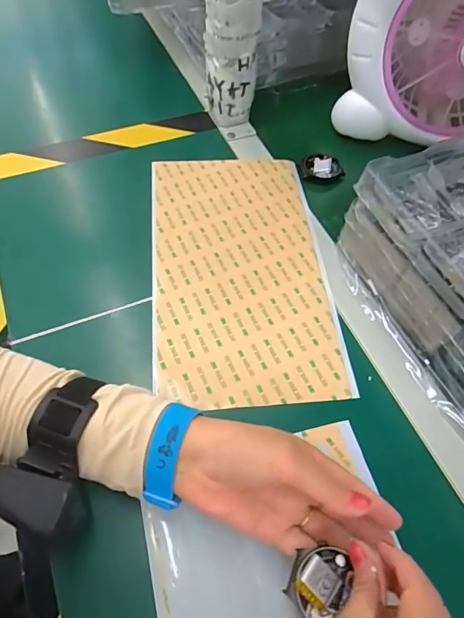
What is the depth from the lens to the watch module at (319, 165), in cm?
50.7
